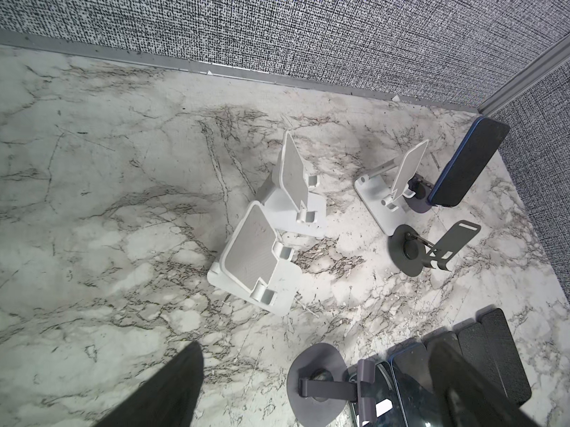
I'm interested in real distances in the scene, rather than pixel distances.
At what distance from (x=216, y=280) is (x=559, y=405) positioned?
67.3 cm

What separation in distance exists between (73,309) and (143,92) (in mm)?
264

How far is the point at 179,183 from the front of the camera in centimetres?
33.3

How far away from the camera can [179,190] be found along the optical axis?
32.9 cm

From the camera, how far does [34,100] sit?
1.050 ft

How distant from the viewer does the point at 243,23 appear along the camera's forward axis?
1.298ft

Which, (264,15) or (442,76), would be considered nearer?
(264,15)

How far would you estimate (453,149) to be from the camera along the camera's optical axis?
1.782ft

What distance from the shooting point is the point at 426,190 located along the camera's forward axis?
43.9 cm

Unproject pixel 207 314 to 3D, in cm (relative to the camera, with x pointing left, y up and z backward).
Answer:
(8.7, -11.1, -29.0)

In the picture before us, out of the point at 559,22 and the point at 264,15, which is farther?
the point at 559,22

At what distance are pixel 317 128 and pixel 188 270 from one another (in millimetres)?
303

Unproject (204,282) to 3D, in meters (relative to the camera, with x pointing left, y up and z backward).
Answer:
(0.094, -0.078, -0.301)

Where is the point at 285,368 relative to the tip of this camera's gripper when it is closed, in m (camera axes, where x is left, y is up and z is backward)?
(0.009, -0.125, -0.199)

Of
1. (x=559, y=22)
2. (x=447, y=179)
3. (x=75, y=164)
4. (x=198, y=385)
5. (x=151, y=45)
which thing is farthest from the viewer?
(x=559, y=22)

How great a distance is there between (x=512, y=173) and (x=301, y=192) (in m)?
0.749

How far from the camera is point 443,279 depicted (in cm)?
40.4

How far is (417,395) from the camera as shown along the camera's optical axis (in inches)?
3.06

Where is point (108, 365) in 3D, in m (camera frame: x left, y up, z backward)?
(0.169, -0.139, -0.254)

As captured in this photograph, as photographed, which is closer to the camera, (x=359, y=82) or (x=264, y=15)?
(x=264, y=15)

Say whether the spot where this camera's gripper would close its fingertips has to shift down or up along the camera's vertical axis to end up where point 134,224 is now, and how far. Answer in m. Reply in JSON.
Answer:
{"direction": "up", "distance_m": 0.041}

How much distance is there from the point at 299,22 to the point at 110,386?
0.516 metres

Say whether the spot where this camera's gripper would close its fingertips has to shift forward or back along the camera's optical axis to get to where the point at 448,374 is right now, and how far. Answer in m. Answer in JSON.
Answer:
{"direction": "back", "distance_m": 0.029}

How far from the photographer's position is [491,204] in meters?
0.520

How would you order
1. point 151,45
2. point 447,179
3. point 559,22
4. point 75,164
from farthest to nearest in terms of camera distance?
point 559,22 → point 151,45 → point 447,179 → point 75,164

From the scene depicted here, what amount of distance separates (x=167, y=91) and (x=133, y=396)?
0.393 metres

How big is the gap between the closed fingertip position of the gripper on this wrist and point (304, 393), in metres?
0.235
